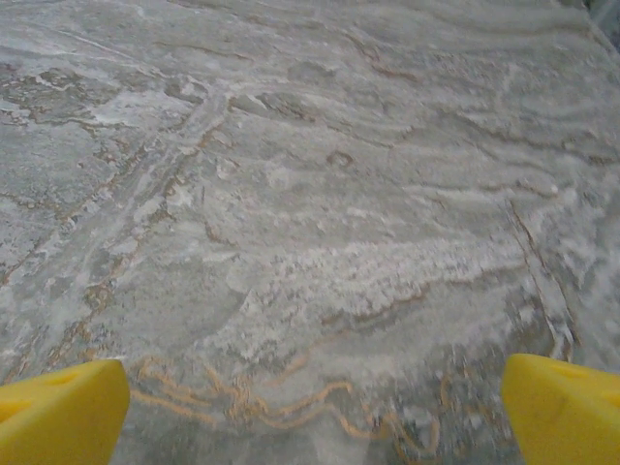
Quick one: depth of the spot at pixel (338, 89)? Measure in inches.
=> 10 inches
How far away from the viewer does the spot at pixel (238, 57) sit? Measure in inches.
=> 10 inches
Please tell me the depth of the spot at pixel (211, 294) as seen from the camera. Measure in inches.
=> 6 inches
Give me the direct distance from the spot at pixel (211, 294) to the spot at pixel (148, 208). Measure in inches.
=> 2 inches
